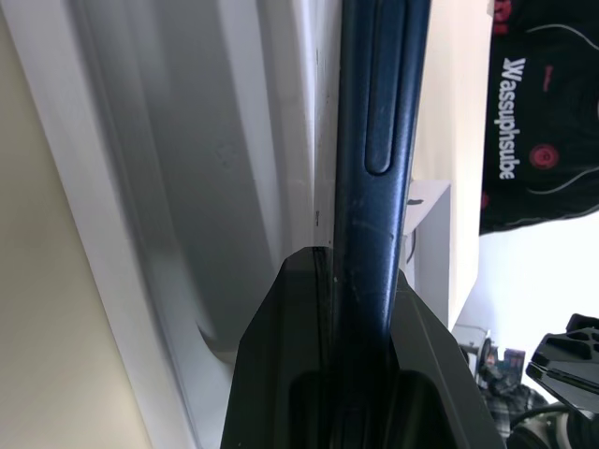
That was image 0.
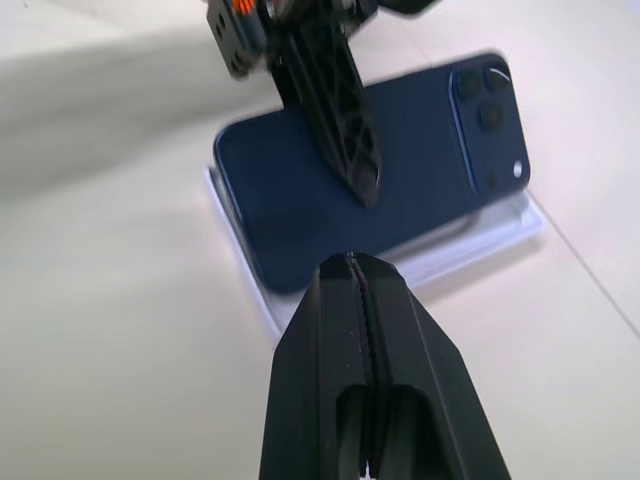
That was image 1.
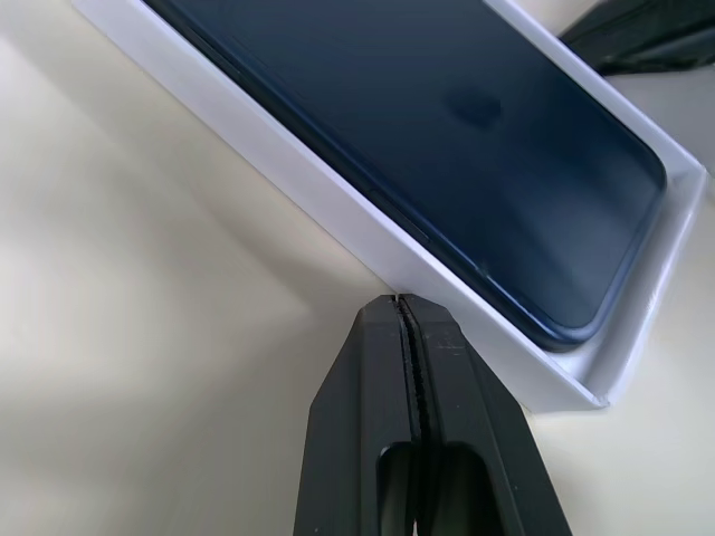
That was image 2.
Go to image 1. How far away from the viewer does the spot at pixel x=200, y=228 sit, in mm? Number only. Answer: 182
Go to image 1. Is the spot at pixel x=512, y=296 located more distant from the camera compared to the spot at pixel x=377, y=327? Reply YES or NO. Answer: YES
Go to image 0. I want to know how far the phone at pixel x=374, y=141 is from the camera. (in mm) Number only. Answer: 56
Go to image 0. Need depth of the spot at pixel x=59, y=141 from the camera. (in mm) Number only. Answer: 85
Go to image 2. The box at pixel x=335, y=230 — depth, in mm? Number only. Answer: 102
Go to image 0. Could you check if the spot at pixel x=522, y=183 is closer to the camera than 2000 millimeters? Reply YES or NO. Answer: YES
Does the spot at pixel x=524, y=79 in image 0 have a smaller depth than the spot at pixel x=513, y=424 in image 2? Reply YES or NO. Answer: NO
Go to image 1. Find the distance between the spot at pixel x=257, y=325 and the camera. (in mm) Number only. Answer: 165
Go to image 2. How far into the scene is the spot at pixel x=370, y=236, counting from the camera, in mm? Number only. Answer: 94
